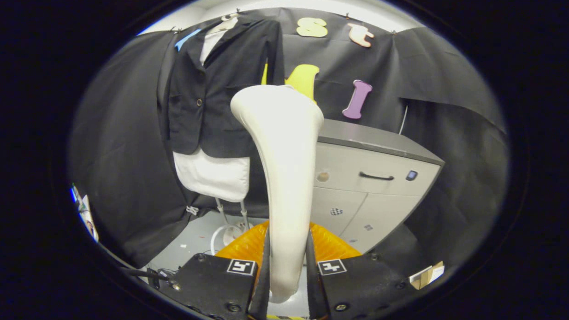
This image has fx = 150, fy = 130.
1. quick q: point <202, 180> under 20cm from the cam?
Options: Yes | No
No
